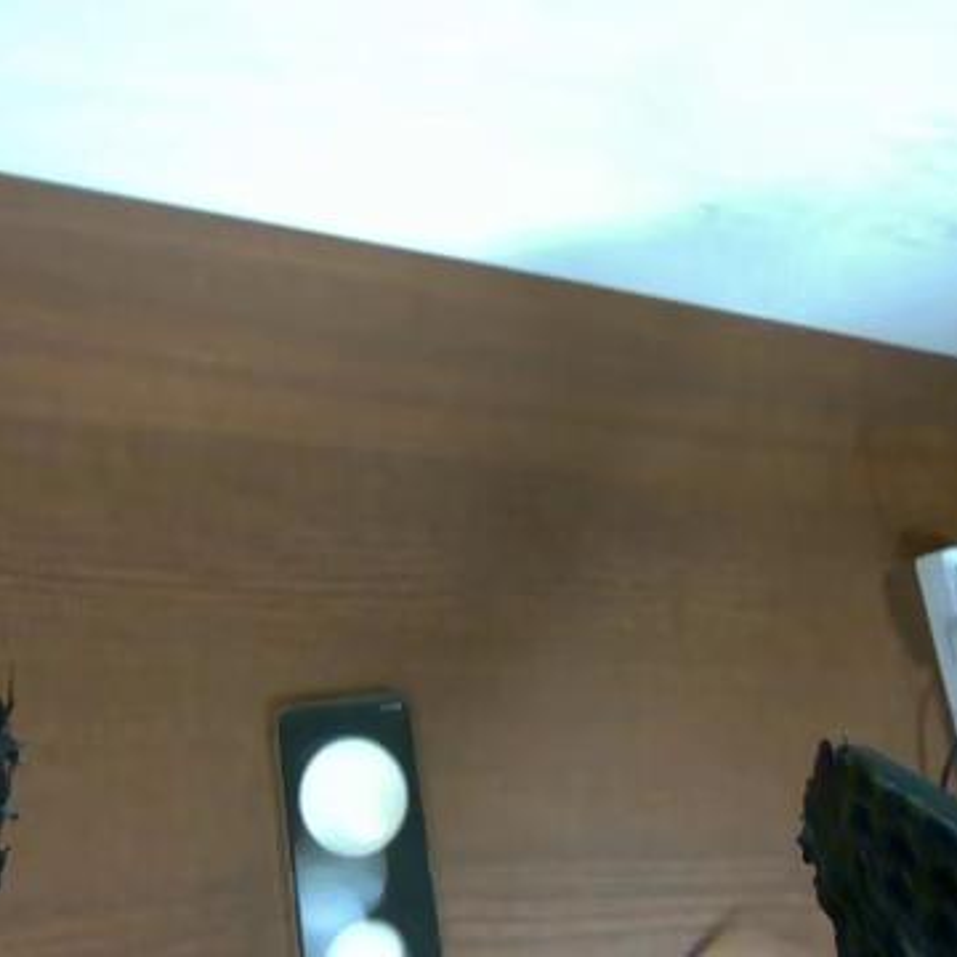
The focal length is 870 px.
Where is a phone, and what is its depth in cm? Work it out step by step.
Pixel: (365, 915)
Edges: (287, 837), (425, 822)
Apparent span = √((425 − 287)² + (837 − 822)²) = 139 px
True span ≈ 7.1 cm
Distance = focal length × true span ÷ apparent span = 870 × 7.1 ÷ 139 = 44.4 cm
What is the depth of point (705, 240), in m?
0.593
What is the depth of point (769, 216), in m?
0.571
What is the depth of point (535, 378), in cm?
58.4
